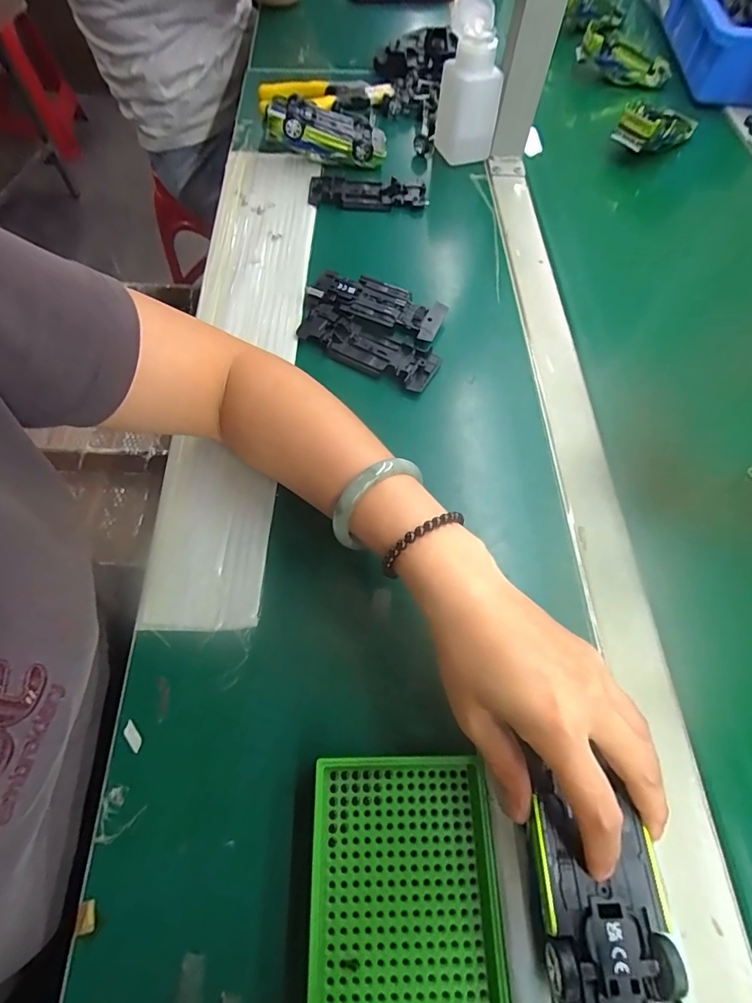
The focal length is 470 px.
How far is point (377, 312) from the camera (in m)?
0.424
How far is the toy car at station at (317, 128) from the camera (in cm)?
52.9
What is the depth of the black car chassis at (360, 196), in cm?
51.3
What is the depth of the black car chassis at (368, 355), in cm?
41.4
